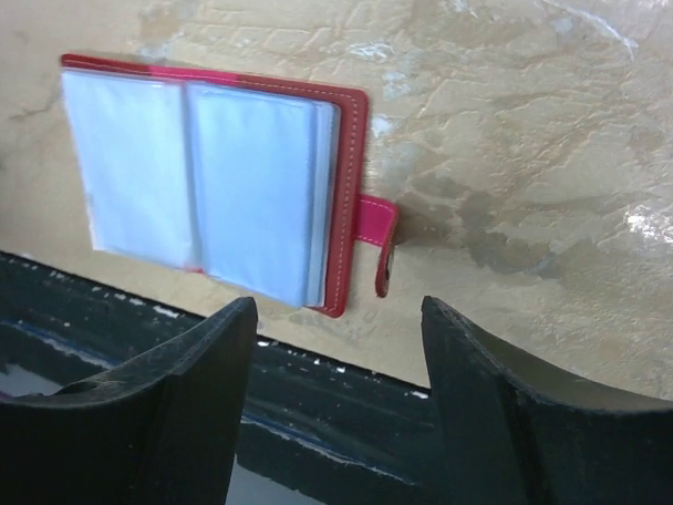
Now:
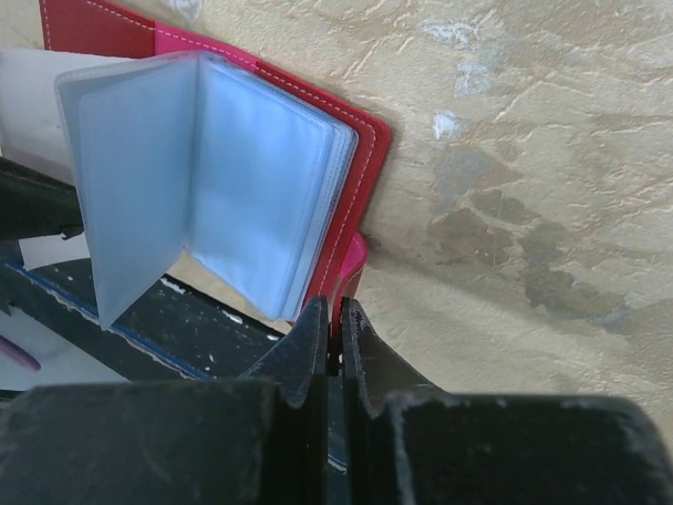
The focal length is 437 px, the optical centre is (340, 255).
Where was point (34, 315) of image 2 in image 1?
[33, 368]
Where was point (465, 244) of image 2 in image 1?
[414, 223]
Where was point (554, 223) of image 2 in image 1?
[481, 192]
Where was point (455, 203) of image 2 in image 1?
[400, 189]
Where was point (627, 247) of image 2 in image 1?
[541, 202]
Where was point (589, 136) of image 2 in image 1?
[492, 117]
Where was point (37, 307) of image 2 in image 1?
[35, 359]
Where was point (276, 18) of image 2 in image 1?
[233, 59]
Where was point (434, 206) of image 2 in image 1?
[384, 195]
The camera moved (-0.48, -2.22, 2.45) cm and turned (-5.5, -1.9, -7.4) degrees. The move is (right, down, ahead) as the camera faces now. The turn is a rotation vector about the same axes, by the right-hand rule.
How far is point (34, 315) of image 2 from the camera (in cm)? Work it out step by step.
Match in image 1: (33, 368)
Lens distortion: small
Without the rotation = (33, 368) rotated by (5.5, 1.9, 7.4) degrees = (50, 285)
Shift in y = 285 − 315 = -30 px
Pixels from centre = 285 − 255 = 30 px
Depth = (focal length × move down − pixels from centre × move ahead) / shift = (437 × (-2.22) − 30 × 2.45) / (-30) = (-970.14 − 73.5) / (-30) = -1043.64 / (-30) = 34.8 cm
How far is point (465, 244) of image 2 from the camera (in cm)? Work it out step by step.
Match in image 1: (414, 223)
Lens distortion: small
Without the rotation = (414, 223) rotated by (5.5, 1.9, 7.4) degrees = (436, 191)
Shift in y = 191 − 244 = -53 px
Pixels from centre = 191 − 255 = -64 px
Depth = (focal length × move down − pixels from centre × move ahead) / shift = (437 × (-2.22) − (-64) × 2.45) / (-53) = (-970.14 − (-156.8)) / (-53) = -813.34 / (-53) = 15.3 cm
